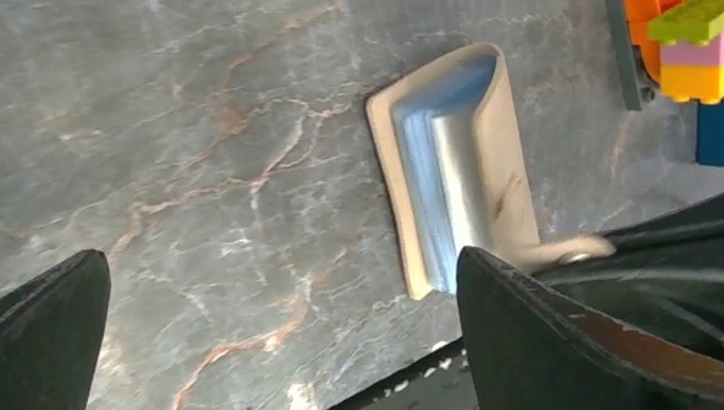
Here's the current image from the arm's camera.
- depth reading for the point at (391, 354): 0.306 m.
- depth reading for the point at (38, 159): 0.178 m.
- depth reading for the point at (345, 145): 0.263 m.
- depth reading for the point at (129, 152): 0.197 m.
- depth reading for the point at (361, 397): 0.298 m.
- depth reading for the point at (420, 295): 0.310 m.
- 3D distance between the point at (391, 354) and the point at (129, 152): 0.167 m.
